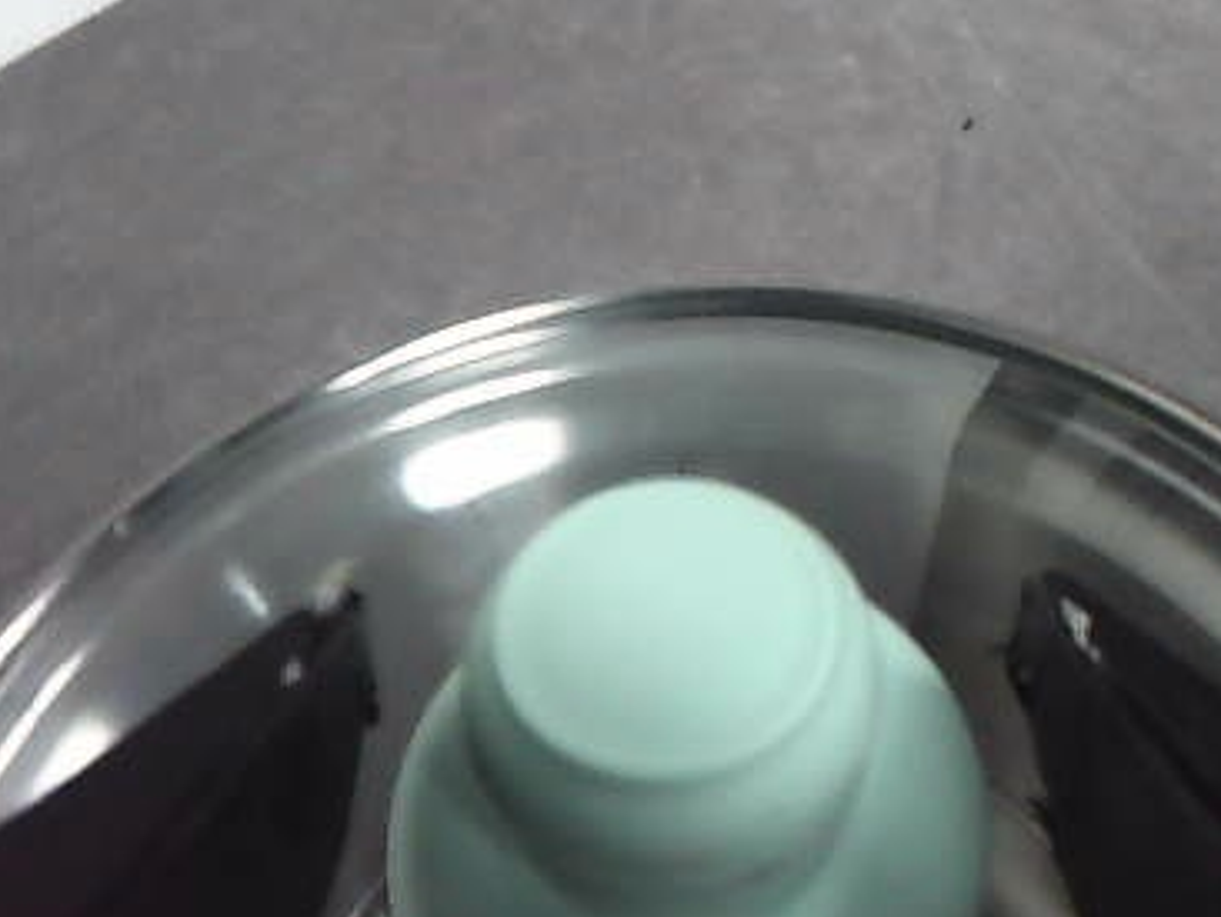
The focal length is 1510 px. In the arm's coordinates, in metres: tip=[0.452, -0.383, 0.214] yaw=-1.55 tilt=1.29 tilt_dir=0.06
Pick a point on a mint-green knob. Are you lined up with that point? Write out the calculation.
Mint-green knob: at (688, 781)
Going straight down, the gripper lands at: (711, 629)
Offset right in the picture ≈ 0.000 m
Offset up in the picture ≈ -0.021 m
Picture right, in the arm's axes = (cos(yaw), sin(yaw)) = (cos(-1.55), sin(-1.55)) = (0.021, -1.000)
Picture up, in the arm's axes = (-sin(yaw), cos(yaw)) = (1.000, 0.021)
Move = offset right · picture right + offset up · picture up = 0.000 · (0.021, -1.000) + (-0.021) · (1.000, 0.021) = (-0.021, 0.000) m
Target = tip + move = (0.452, -0.383) + (-0.021, 0.000) = (0.431, -0.383) m
Length of the move = √((-0.021)² + 0.000²) = 0.021 m
Lined up (within 0.02 m)? 0.021 ≥ 0.02, so no
